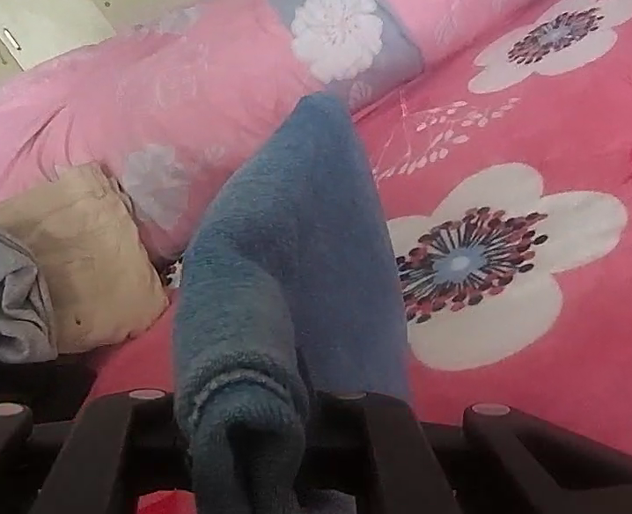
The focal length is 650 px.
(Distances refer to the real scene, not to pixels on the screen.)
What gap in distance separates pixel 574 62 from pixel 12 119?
820 mm

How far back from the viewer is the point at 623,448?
27.0 centimetres

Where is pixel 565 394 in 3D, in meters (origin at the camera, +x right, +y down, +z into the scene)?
(0.131, 0.073, 0.323)

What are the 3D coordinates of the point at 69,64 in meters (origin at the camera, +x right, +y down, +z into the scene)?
(-0.425, -0.332, 1.050)

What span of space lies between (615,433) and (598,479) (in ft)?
0.772

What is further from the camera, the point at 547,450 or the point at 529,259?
the point at 529,259

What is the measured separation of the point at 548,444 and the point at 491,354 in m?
0.316

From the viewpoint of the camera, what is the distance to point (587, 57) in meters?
0.631

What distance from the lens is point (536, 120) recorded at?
0.594 meters

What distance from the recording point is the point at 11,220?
30.64 inches

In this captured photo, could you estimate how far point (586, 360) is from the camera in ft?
1.096

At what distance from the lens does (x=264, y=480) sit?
9.2 cm

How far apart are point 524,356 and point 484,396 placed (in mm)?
34

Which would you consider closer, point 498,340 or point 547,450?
point 547,450

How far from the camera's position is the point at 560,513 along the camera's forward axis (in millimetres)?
66

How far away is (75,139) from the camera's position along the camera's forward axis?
86.0 cm

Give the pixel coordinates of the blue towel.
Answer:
(289, 256)

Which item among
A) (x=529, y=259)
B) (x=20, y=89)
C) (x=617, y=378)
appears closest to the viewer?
(x=617, y=378)
